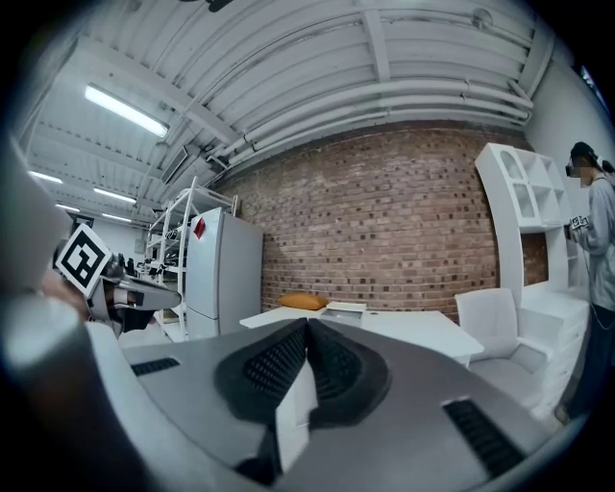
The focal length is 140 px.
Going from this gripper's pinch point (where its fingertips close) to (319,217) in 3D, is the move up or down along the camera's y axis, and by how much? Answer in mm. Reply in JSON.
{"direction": "up", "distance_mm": 329}

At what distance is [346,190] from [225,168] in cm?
187.8

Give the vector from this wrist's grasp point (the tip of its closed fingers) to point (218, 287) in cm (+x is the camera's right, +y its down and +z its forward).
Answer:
(-67.2, 25.3, 85.9)

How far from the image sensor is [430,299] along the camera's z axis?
85.8 cm

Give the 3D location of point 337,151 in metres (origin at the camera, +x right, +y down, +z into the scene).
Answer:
(0.307, -1.021, 1.358)

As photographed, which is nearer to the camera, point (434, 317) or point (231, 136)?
point (434, 317)

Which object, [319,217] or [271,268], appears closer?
[319,217]

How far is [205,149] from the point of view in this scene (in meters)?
1.76

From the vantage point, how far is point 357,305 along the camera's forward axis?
3.095ft

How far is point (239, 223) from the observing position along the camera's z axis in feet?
3.93

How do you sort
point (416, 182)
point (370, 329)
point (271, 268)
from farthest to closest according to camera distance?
point (271, 268) → point (416, 182) → point (370, 329)

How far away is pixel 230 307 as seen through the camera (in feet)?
3.40

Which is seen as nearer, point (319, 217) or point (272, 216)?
point (319, 217)

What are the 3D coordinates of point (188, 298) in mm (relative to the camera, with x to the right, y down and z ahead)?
(-1095, 467, 1057)

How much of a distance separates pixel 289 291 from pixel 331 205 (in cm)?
90.4

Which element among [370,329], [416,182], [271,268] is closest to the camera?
[370,329]

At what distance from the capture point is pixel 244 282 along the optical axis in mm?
1210

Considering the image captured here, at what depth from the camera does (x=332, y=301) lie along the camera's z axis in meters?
1.17

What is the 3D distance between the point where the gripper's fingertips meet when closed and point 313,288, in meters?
1.19

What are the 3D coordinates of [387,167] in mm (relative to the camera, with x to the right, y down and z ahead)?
(718, -726, 1125)

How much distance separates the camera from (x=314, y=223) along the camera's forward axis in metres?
1.34

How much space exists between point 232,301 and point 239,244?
1.589ft

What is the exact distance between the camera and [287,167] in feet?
5.24

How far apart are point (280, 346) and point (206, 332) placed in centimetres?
134.1

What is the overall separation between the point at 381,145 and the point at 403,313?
1.52 meters

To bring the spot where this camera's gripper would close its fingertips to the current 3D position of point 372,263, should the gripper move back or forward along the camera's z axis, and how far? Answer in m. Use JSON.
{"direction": "forward", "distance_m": 0.977}

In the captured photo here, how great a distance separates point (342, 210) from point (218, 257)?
3.574ft
